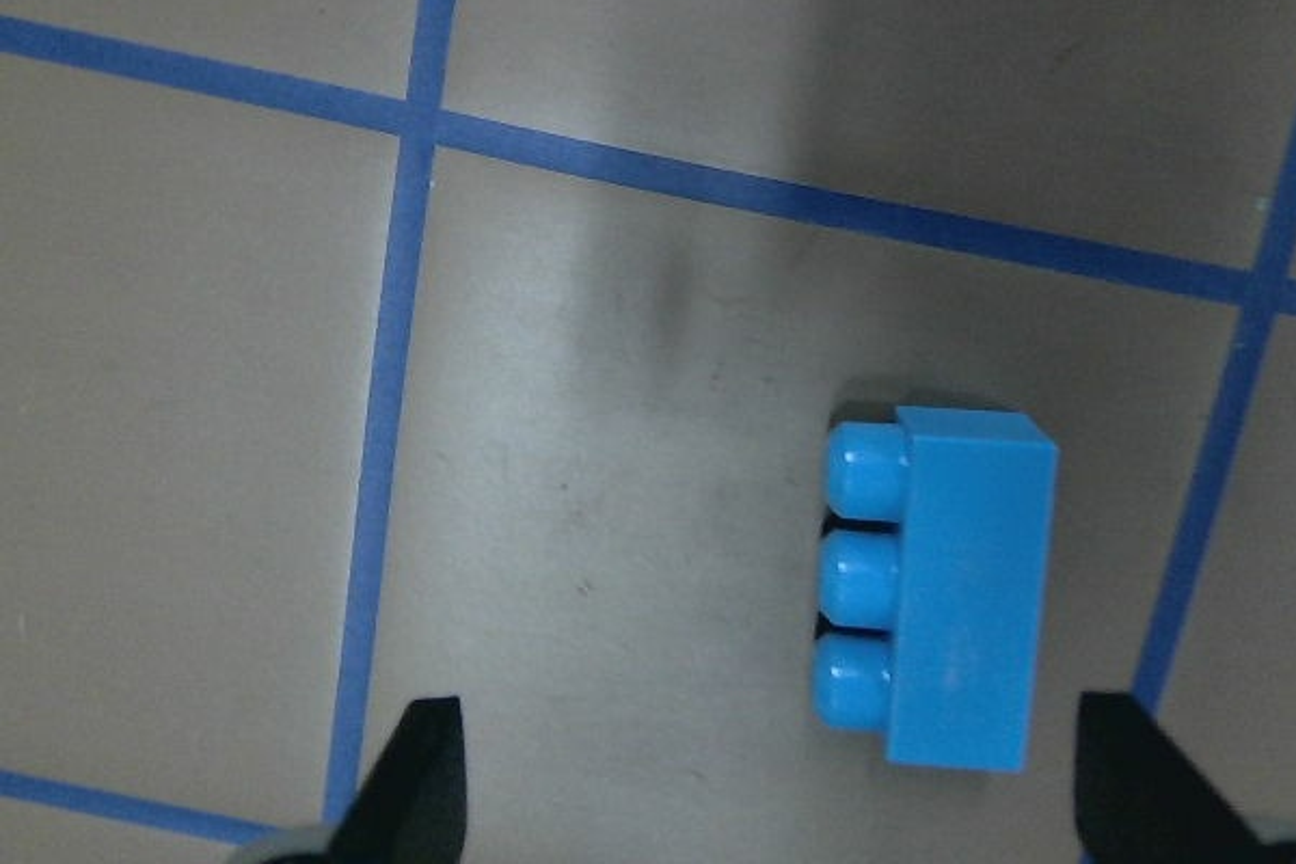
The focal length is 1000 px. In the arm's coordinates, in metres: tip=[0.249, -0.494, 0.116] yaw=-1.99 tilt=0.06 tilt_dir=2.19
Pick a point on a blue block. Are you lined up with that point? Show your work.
Blue block: pixel (951, 586)
Going straight down, the gripper lands at: (758, 482)
Offset right in the picture ≈ 0.048 m
Offset up in the picture ≈ -0.018 m
Picture right, in the arm's axes = (cos(yaw), sin(yaw)) = (cos(-1.99), sin(-1.99)) = (-0.407, -0.913)
Picture up, in the arm's axes = (-sin(yaw), cos(yaw)) = (0.913, -0.407)
Move = offset right × picture right + offset up × picture up = 0.048 × (-0.407, -0.913) + (-0.018) × (0.913, -0.407) = (-0.036, -0.036) m
Goal = tip + move = (0.249, -0.494) + (-0.036, -0.036) = (0.213, -0.530) m
Length of the move = √((-0.036)² + (-0.036)²) = 0.051 m
Lined up (within 0.02 m)? 0.051 ≥ 0.02, so no
